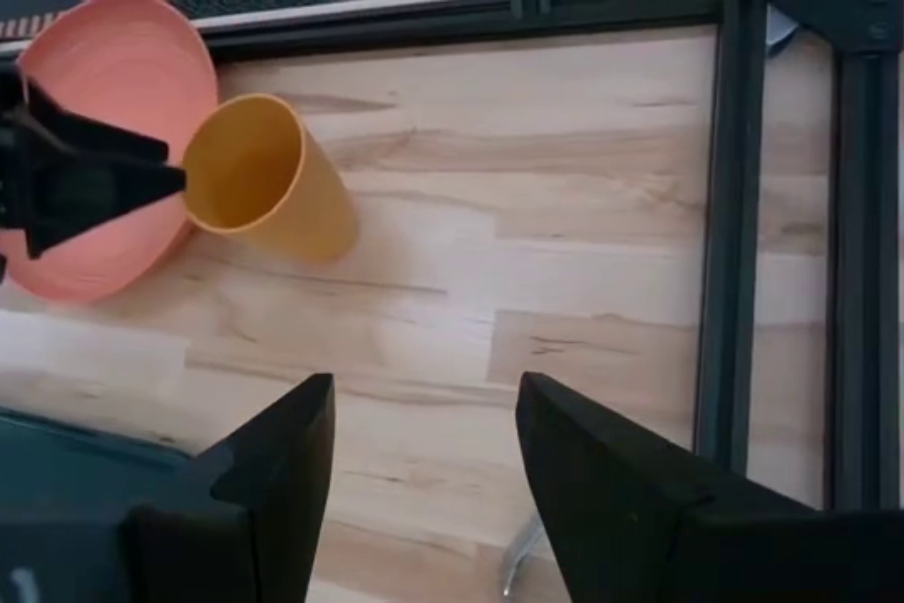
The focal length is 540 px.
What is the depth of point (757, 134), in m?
0.283
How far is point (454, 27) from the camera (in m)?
0.366
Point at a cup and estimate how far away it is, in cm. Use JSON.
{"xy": [275, 218], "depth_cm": 27.5}
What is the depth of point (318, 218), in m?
0.307
